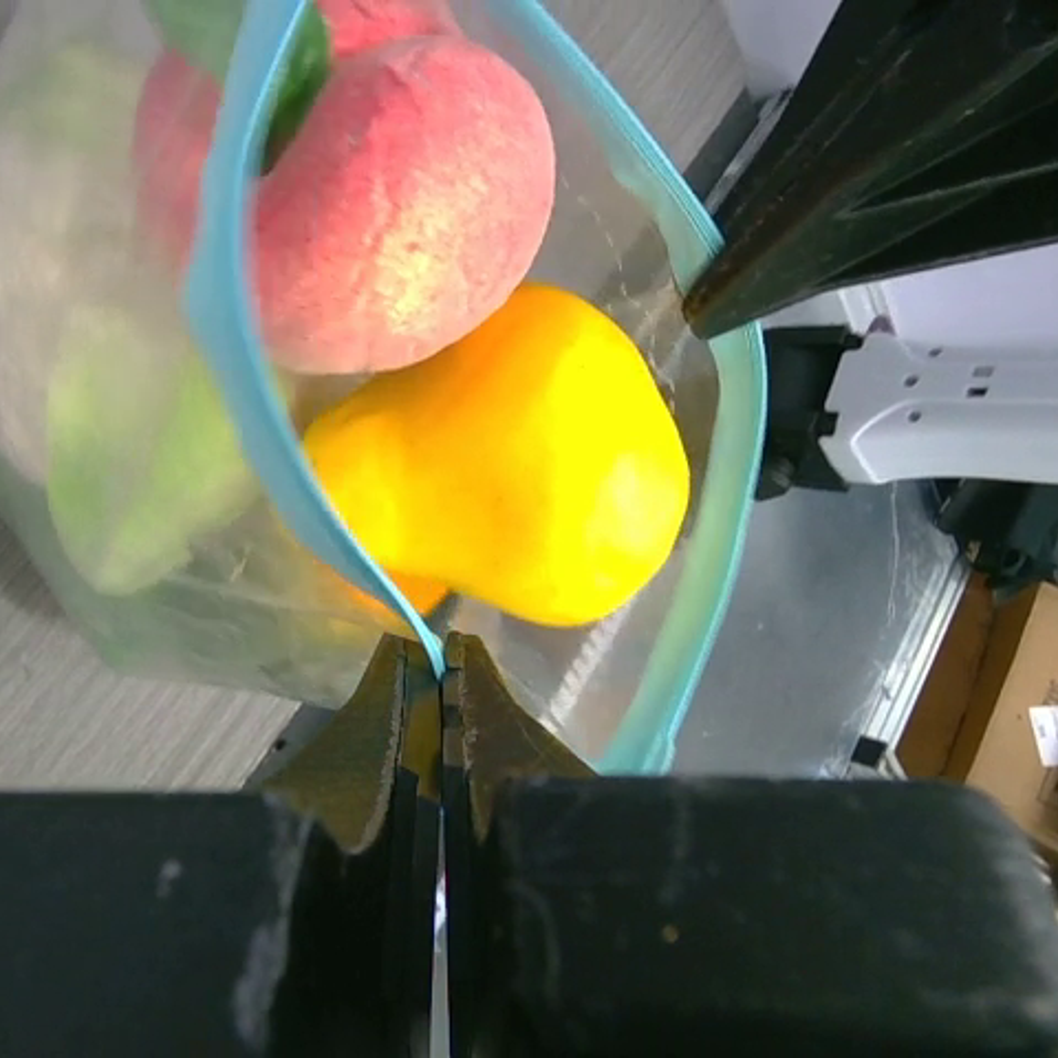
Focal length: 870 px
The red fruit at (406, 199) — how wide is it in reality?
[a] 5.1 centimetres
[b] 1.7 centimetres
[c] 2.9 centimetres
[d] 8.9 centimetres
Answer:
[a]
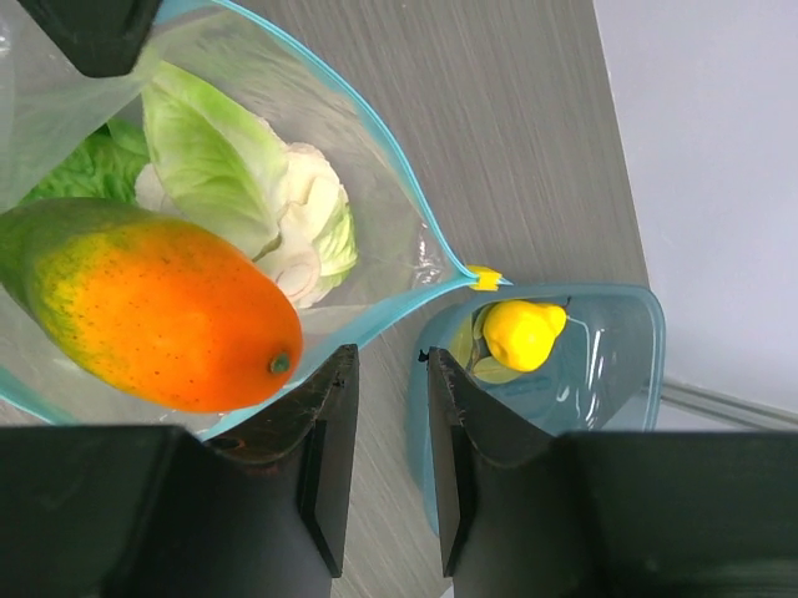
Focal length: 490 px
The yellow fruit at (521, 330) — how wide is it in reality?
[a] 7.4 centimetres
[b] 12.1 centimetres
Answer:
[a]
